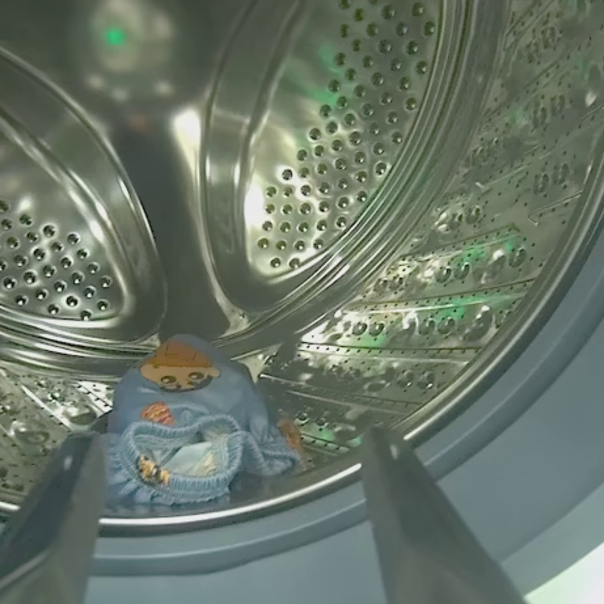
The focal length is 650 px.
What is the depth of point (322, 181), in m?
0.47
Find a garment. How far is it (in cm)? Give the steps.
Pixel: (195, 431)
Endpoints: (109, 430), (269, 409)
Size in pixels = √((269 - 109)² + (430 - 409)²) = 161 px
True size ≈ 8.5 cm
Depth = focal length × true size / size in pixels = 650 × 8.5 / 161 = 34.3 cm
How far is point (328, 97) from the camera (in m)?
0.44
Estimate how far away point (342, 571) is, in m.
0.24
